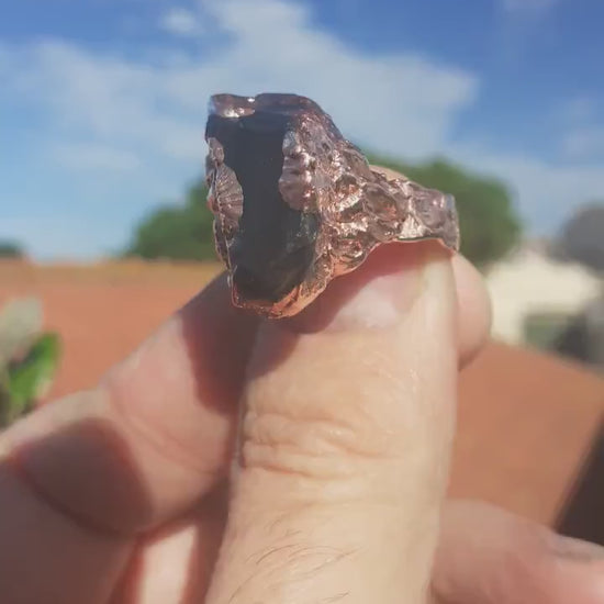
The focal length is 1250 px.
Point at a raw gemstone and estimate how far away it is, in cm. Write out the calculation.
Location: (265, 208)
Edges: (243, 98), (278, 300)
Size in pixels = √((278 − 243)² + (300 − 98)²) = 205 px
Real size ≈ 2.1 cm
Depth = focal length × real size ÷ size in pixels = 1250 × 2.1 ÷ 205 = 12.8 cm
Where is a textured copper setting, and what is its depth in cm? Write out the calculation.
Location: (302, 201)
Edges: (208, 159), (456, 249)
Size in pixels = √((456 − 208)² + (249 − 159)²) = 264 px
Real size ≈ 2.7 cm
Depth = focal length × real size ÷ size in pixels = 1250 × 2.7 ÷ 264 = 12.8 cm
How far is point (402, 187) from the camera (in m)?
0.139
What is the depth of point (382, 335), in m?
0.137
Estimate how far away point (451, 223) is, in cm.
14.3
